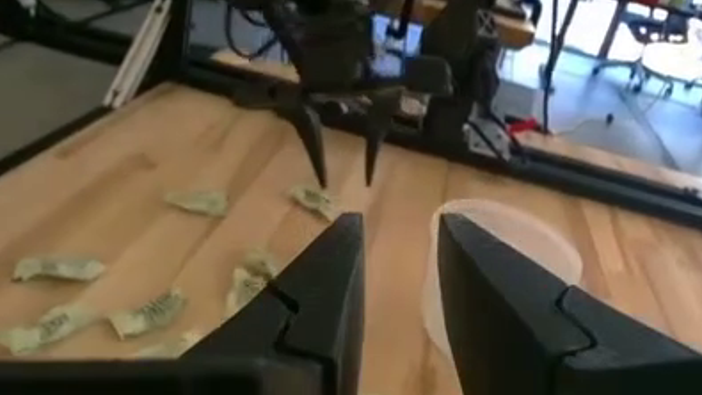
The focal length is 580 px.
Q1. Estimate depth: the surface at (678, 89). Use cm. Digits only.
A1. 414.4

Q2. Given the surface at (583, 0) and the surface at (150, 120), return the one farther from the camera.
A2. surface at (583, 0)

Q3. Is the distance from the camera to the surface at (676, 93) greater than the distance to the surface at (29, 221)? Reply YES or NO.
A3. YES

Q4. Depth of the surface at (423, 354) from the viewer, in cm? Digits only.
A4. 41.8

Q5. Using depth, how far is the surface at (423, 354) from the surface at (678, 89), in cm? Digits only.
A5. 449.6

Q6. Tell me the distance between the surface at (29, 221) and the surface at (583, 0). Use cm. Digits only.
A6. 436.2

Q7. How far from the surface at (596, 289) is the surface at (676, 93), in cm? Digits only.
A7. 431.4

